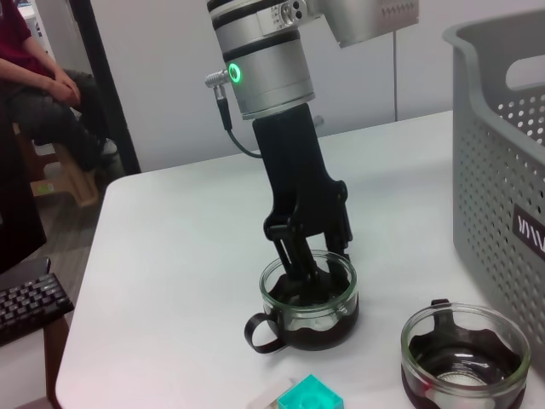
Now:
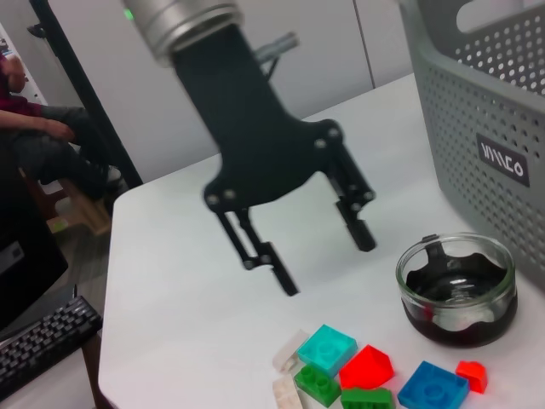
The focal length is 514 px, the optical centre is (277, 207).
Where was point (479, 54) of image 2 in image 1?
[521, 113]
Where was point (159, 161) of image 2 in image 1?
[162, 152]
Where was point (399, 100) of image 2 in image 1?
[420, 139]
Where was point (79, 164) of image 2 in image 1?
[77, 132]
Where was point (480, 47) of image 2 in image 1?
[524, 107]
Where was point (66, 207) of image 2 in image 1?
[55, 172]
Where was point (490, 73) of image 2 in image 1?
[529, 136]
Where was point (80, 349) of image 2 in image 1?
[42, 330]
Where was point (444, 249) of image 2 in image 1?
[454, 318]
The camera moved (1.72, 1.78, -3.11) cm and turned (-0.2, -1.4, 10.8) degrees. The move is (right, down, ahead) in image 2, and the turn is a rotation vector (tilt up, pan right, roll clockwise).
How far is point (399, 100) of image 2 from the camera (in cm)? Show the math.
In image 1: (420, 139)
Lens distortion: small
Corrected for the turn = (420, 139) rotated by (0.2, 1.4, -10.8) degrees = (418, 110)
Disparity in x = 418 - 399 = 19 px
Pixels from centre = 418 - 277 = 141 px
Depth = (focal length × move right - pixels from centre × move ahead) / disparity = (514 × 1.72 - 141 × (-3.11)) / 19 = (884.08 - (-438.51)) / 19 = 1322.59 / 19 = 69.6 cm
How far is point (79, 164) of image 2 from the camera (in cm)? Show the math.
In image 1: (77, 132)
Lens distortion: small
Corrected for the turn = (77, 132) rotated by (0.2, 1.4, -10.8) degrees = (81, 168)
Disparity in y = 168 - 164 = 4 px, too small to triangulate
Depth by eye ≈ 218.8 cm
